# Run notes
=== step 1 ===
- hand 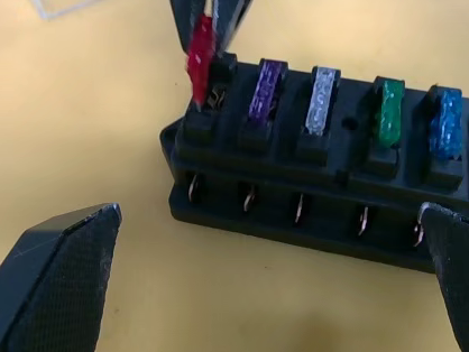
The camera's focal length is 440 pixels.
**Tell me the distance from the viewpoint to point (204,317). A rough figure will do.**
124 millimetres.

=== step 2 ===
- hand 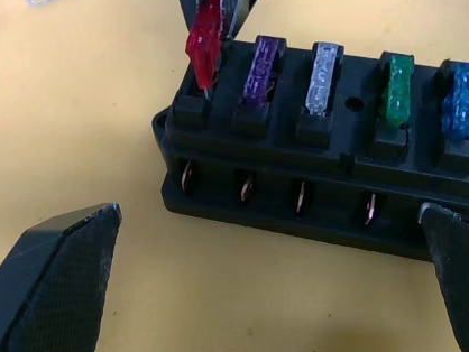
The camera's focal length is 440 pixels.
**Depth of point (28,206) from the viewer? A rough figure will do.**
135 millimetres.

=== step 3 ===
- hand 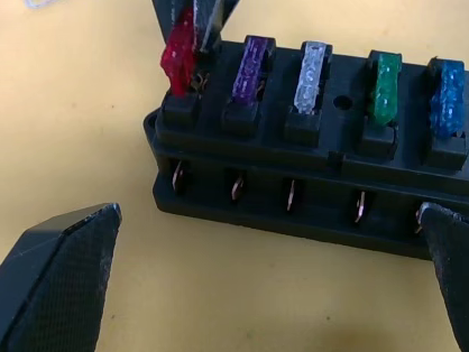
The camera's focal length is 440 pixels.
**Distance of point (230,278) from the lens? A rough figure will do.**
122 millimetres.

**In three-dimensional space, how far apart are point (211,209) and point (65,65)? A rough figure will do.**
90 millimetres.

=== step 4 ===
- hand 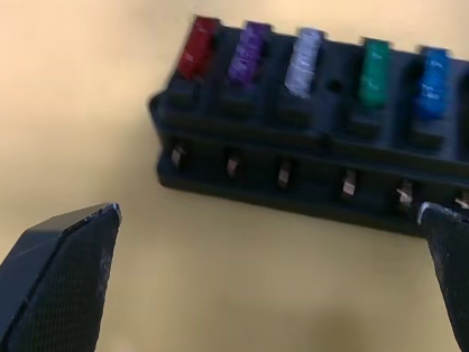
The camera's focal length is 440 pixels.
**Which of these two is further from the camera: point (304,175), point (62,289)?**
Point (304,175).

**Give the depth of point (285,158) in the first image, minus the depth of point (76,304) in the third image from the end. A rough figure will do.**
40 millimetres.

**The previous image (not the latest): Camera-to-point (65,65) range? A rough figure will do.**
167 millimetres.

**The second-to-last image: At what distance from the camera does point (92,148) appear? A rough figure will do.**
147 millimetres.

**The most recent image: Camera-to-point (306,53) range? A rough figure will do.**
117 millimetres.

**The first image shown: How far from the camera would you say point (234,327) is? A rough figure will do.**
122 millimetres.

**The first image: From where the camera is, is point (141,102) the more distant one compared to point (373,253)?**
Yes.

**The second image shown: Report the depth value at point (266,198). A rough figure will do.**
121 millimetres.

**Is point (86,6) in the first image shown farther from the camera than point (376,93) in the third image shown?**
Yes.

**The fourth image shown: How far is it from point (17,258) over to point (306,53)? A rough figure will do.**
85 millimetres.

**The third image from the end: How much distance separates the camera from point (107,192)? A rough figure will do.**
137 millimetres.

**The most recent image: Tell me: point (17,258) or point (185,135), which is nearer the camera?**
Point (17,258).

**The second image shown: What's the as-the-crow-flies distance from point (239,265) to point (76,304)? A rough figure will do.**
56 millimetres.

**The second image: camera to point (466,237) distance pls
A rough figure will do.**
82 millimetres.

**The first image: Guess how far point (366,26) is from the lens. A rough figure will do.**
185 millimetres.

